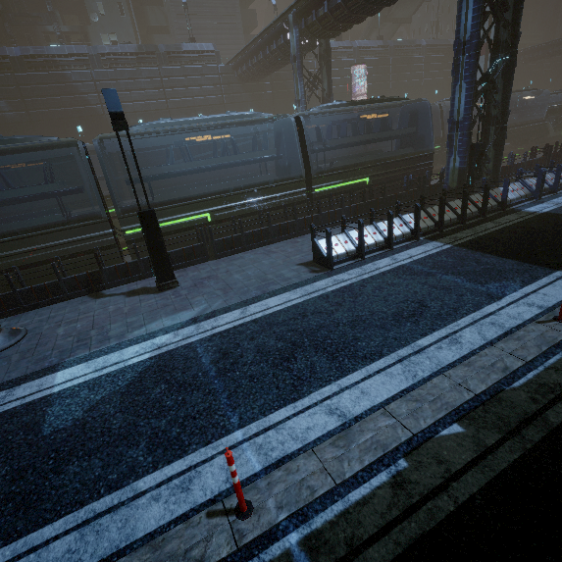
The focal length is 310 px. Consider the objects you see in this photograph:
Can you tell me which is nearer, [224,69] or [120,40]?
[224,69]

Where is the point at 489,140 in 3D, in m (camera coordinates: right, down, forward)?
(10.38, -6.99, 15.67)

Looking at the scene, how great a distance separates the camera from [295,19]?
71.7 ft

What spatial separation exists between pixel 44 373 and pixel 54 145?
47.2ft

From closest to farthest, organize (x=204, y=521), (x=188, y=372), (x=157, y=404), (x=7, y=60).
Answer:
1. (x=204, y=521)
2. (x=157, y=404)
3. (x=188, y=372)
4. (x=7, y=60)

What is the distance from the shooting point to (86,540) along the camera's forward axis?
3.54m

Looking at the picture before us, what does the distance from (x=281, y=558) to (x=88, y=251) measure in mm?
11240

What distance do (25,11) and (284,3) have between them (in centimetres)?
4823

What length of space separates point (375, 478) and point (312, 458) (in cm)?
77

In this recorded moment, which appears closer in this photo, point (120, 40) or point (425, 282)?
point (425, 282)

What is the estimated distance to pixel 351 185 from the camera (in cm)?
1548

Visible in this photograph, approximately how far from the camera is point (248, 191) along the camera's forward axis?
13.2 m

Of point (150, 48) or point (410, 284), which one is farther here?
point (150, 48)

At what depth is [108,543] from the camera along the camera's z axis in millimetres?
3510

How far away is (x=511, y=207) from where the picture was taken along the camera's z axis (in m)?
13.0

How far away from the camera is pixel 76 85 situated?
27.6m

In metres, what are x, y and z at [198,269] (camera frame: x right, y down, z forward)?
(-2.96, -0.43, 11.18)

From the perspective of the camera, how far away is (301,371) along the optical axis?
5.65 metres

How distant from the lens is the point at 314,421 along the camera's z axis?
4639 mm

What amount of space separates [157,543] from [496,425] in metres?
4.36

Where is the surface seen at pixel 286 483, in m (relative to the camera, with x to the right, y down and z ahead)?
(0.07, 2.44, 3.84)

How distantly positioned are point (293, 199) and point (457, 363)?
34.5ft

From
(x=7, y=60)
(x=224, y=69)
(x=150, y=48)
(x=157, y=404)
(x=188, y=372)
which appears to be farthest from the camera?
(x=224, y=69)
